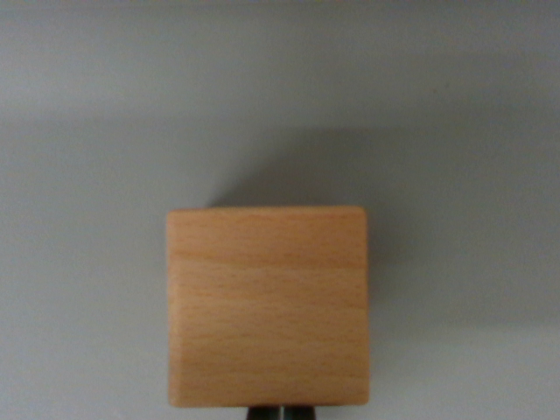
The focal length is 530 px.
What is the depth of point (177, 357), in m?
0.12
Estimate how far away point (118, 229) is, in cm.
15.8
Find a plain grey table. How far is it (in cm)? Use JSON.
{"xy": [87, 131], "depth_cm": 15.7}
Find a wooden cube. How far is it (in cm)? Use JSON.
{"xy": [267, 306], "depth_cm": 11.8}
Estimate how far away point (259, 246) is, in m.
0.12
